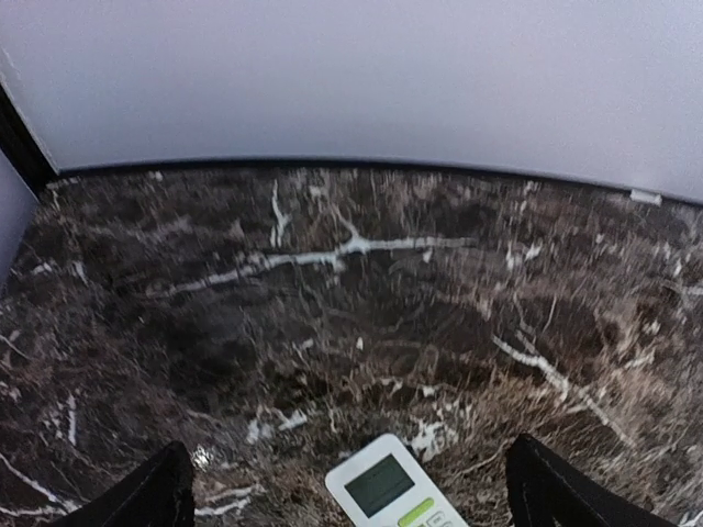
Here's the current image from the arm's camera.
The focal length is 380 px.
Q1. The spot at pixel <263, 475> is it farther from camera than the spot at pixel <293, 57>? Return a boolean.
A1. false

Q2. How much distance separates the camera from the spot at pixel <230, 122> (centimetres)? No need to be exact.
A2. 34

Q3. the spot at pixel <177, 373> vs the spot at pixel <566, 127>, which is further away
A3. spot at pixel <566, 127>

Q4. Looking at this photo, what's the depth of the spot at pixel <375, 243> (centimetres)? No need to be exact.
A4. 31

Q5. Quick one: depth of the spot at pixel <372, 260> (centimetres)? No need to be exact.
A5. 30

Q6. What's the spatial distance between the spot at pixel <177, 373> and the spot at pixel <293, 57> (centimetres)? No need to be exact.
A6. 27

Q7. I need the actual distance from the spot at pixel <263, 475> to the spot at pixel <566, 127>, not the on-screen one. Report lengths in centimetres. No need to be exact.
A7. 42

